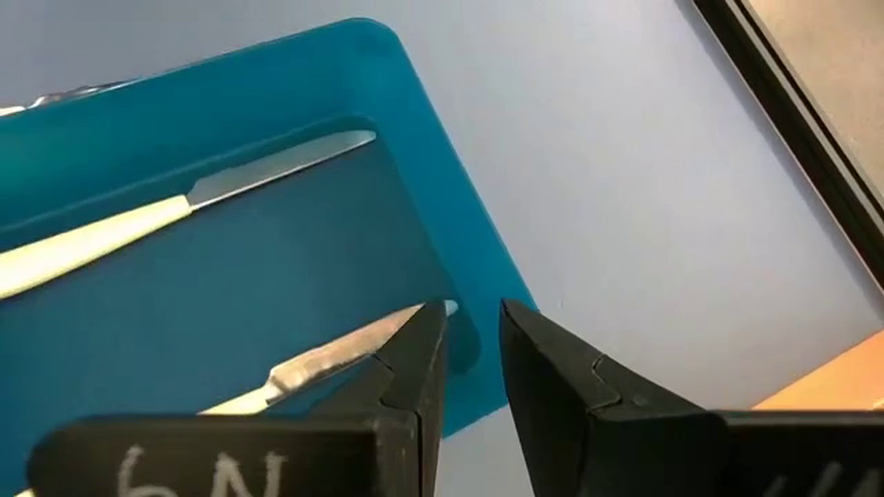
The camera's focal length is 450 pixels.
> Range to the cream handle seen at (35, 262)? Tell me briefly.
It's about 8.5 inches away.
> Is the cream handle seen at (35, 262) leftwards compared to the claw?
yes
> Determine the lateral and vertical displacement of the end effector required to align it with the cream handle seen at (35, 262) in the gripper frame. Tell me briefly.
Shift 8.1 inches to the left and 1.1 inches down.
